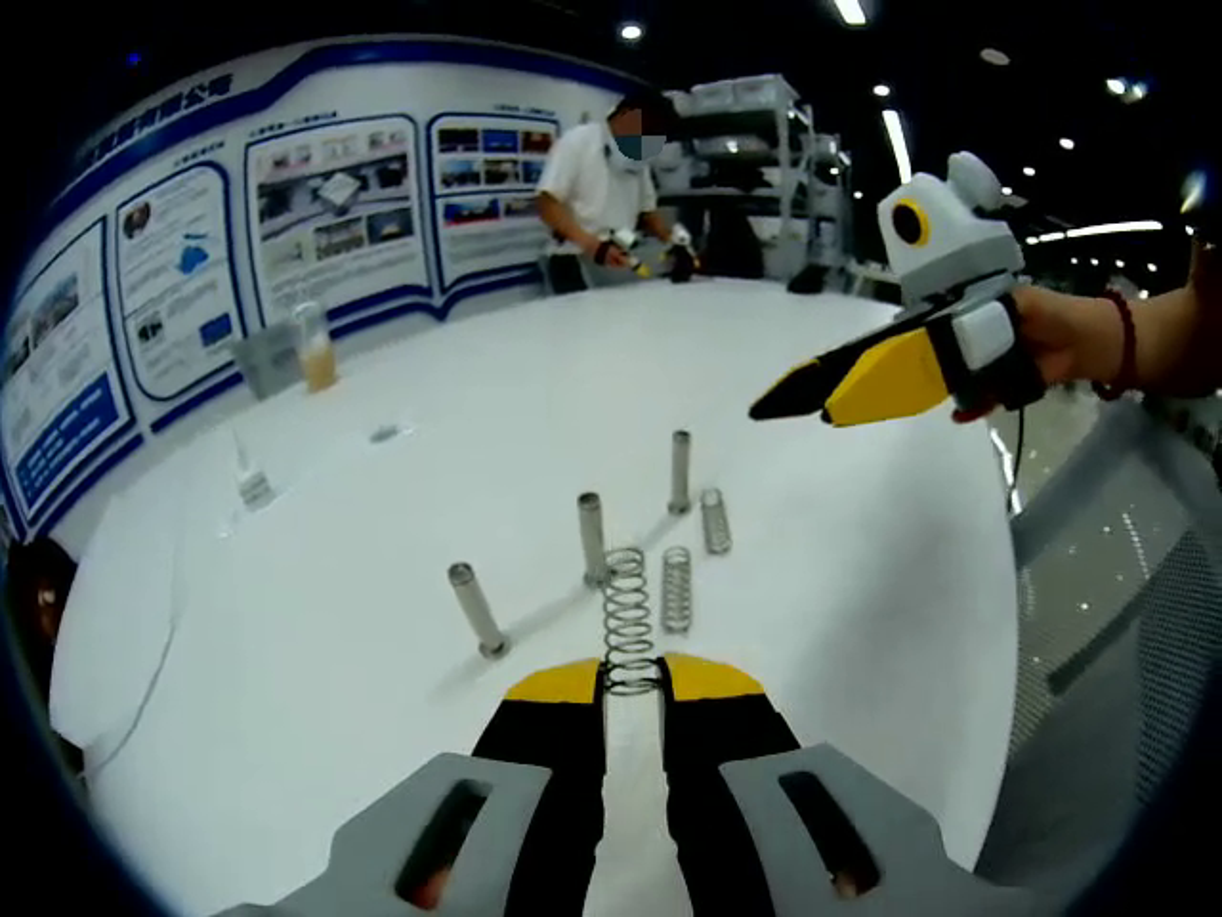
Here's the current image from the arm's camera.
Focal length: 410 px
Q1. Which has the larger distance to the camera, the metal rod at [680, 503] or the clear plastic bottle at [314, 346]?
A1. clear plastic bottle

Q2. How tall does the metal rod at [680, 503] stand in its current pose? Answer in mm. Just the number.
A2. 57

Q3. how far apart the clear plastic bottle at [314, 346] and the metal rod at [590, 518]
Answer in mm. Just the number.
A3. 734

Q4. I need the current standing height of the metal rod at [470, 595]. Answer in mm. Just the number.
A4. 57

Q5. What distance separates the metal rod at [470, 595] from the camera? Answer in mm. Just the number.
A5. 160

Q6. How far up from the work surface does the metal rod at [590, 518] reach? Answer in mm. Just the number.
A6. 56

